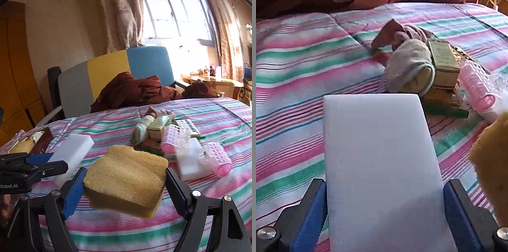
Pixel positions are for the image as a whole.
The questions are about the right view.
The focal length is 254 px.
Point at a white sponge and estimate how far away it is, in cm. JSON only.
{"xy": [383, 183], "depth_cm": 11.6}
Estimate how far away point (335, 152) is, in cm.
12.2
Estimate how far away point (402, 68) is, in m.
0.276
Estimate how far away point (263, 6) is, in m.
0.380
